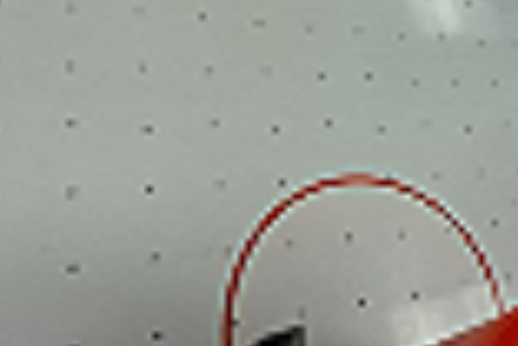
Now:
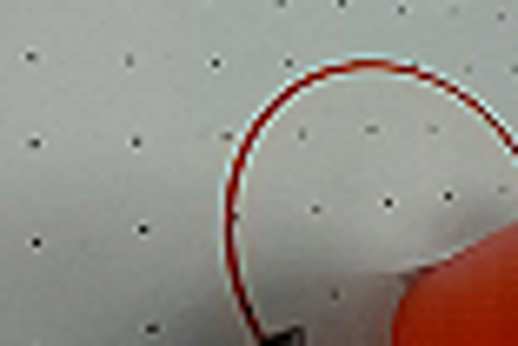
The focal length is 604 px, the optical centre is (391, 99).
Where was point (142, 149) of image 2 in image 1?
[160, 263]
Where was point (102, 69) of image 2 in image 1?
[127, 197]
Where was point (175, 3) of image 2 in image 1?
[188, 134]
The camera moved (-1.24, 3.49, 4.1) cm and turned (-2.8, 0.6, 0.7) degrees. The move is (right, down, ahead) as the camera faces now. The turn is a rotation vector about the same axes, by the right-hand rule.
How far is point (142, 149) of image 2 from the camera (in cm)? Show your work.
Same point in image 1: (160, 263)
Lens distortion: small
Without the rotation = (160, 263) rotated by (2.8, -0.6, -0.7) degrees = (157, 235)
Parallax in y = 235 - 149 = 86 px
Pixels from centre = 235 - 99 = 136 px
Depth = (focal length × move down - pixels from centre × move ahead) / parallax = (604 × 3.49 - 136 × 4.1) / 86 = (2107.96 - 557.6) / 86 = 1550.36 / 86 = 18.0 cm
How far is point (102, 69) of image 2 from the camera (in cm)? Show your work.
Same point in image 1: (127, 197)
Lens distortion: small
Without the rotation = (127, 197) rotated by (2.8, -0.6, -0.7) degrees = (122, 171)
Parallax in y = 171 - 69 = 102 px
Pixels from centre = 171 - 99 = 72 px
Depth = (focal length × move down - pixels from centre × move ahead) / parallax = (604 × 3.49 - 72 × 4.1) / 102 = (2107.96 - 295.2) / 102 = 1812.76 / 102 = 17.8 cm
